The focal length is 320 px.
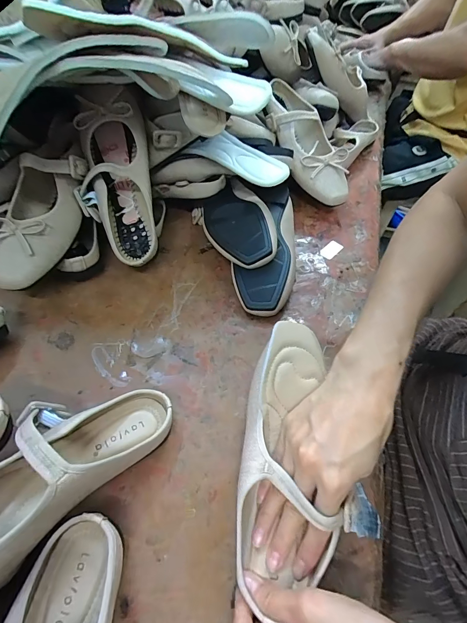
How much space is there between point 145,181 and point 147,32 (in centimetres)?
14.4

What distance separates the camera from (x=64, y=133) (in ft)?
1.426

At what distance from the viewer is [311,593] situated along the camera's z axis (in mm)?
219

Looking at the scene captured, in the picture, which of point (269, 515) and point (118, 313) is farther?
point (118, 313)

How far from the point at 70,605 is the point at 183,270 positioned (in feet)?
1.131

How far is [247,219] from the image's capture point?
42.5 cm

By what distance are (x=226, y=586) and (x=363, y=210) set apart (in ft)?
1.764

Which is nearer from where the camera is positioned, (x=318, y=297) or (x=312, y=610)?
(x=312, y=610)

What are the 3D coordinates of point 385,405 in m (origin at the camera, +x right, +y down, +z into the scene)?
(0.119, 0.074, 0.255)

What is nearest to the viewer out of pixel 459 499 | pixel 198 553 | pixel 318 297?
pixel 198 553

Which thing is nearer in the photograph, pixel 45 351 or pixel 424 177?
pixel 45 351

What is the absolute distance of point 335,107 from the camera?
1.783 feet

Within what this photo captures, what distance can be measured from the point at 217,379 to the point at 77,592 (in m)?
0.202

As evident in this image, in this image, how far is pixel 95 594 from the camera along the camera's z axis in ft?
0.774

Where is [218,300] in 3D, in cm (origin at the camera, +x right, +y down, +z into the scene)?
(-1.9, -1.4, 42.4)

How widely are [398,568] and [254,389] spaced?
9.08 inches

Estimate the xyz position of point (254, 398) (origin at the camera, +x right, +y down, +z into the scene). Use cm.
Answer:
(2.0, 8.2, 30.4)

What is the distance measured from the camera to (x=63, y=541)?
0.250 m

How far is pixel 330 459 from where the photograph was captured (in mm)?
241

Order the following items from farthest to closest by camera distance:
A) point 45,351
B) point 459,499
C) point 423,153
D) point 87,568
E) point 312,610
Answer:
point 423,153 > point 45,351 > point 459,499 > point 87,568 > point 312,610

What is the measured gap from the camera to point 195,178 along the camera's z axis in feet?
1.515

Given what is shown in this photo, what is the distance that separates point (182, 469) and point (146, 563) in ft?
0.240

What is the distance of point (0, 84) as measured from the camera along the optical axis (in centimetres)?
35.5
